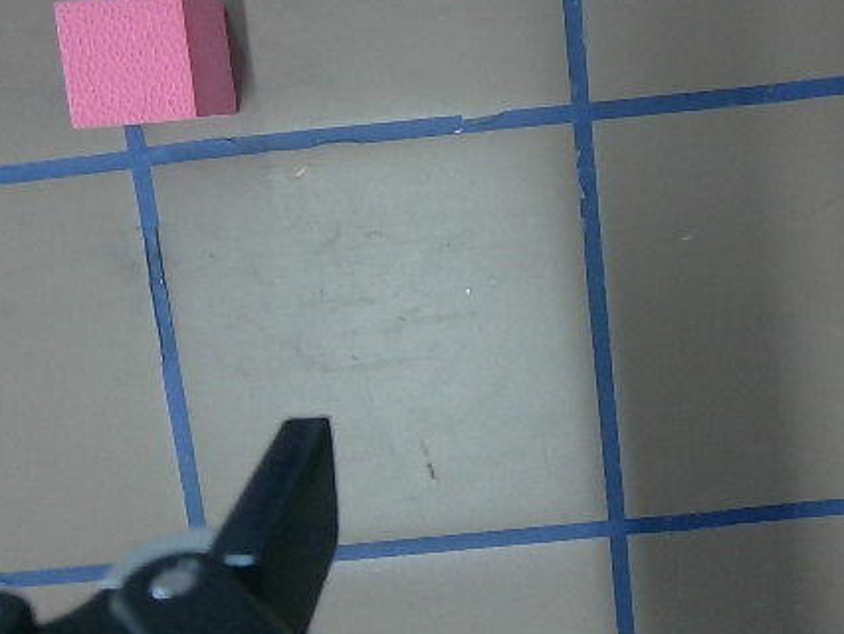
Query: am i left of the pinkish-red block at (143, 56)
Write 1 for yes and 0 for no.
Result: 0
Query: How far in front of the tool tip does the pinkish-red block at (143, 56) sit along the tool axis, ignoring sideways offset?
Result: Approx. 28.4 cm
